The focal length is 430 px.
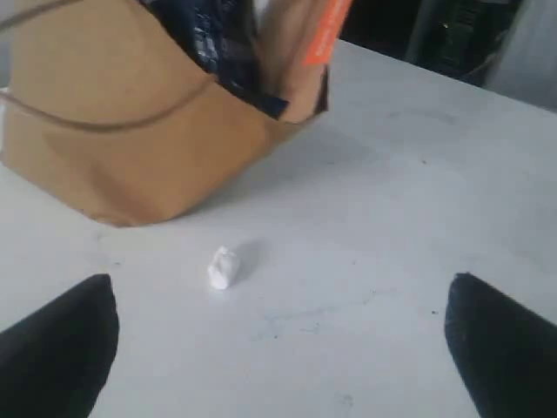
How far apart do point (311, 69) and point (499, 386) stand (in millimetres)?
170

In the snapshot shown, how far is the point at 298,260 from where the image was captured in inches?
12.94

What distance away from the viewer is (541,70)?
1.872 m

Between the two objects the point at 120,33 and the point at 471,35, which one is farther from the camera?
the point at 471,35

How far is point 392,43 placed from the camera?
2.173 meters

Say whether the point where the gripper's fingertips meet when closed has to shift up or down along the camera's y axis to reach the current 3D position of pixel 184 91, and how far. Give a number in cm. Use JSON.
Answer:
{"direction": "up", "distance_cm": 8.4}

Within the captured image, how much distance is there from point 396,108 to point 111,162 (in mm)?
404

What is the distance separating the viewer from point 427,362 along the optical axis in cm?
26.4

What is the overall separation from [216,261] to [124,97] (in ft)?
0.408

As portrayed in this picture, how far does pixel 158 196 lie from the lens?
0.314 meters

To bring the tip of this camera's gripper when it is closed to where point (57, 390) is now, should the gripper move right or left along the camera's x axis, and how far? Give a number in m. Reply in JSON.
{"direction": "left", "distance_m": 0.048}

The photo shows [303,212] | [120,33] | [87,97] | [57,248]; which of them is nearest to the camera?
[120,33]

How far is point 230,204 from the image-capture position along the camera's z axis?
1.251 feet

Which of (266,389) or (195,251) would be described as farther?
(195,251)

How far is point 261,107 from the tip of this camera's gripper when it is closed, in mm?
131

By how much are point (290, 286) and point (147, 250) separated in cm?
11.3

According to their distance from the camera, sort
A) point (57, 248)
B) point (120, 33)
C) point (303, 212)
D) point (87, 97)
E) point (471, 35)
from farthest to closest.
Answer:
point (471, 35)
point (303, 212)
point (57, 248)
point (87, 97)
point (120, 33)

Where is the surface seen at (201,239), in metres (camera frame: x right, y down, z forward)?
(-0.061, 0.040, 0.341)

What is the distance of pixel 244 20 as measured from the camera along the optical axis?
232 millimetres

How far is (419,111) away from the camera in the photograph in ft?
1.881

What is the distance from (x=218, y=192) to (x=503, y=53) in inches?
79.05

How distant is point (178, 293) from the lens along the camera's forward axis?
11.64 inches

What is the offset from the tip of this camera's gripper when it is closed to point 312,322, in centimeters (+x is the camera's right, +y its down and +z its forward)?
(2.1, 5.6, 16.3)

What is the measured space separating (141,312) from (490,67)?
226.6 cm

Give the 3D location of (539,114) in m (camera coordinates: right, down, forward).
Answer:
(0.355, -0.102, 0.589)

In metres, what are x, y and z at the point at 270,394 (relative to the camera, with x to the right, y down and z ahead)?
(-0.004, 0.115, 0.241)

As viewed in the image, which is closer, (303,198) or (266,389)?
(266,389)
